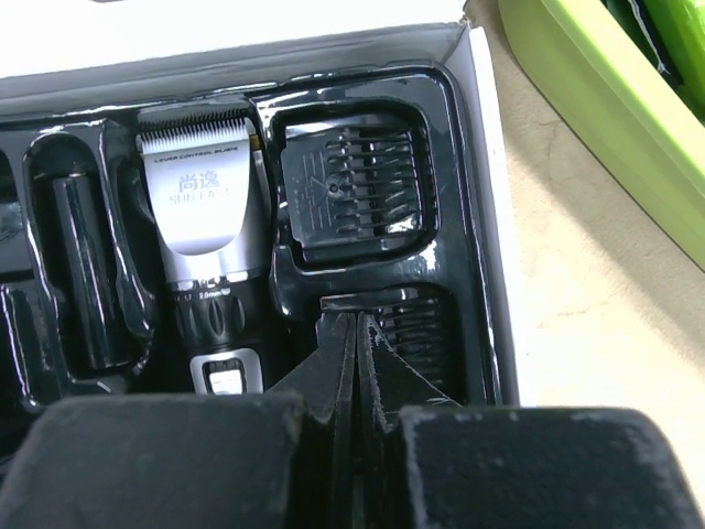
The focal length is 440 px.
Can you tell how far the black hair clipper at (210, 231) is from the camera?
Roughly 5.8 inches.

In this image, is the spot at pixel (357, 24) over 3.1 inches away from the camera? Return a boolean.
True

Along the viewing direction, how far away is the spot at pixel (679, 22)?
Roughly 4.6 inches.

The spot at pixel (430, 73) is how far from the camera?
Roughly 5.5 inches.

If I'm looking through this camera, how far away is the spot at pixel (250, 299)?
Roughly 5.8 inches.

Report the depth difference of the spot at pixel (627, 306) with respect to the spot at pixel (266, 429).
Roughly 6.8 inches.

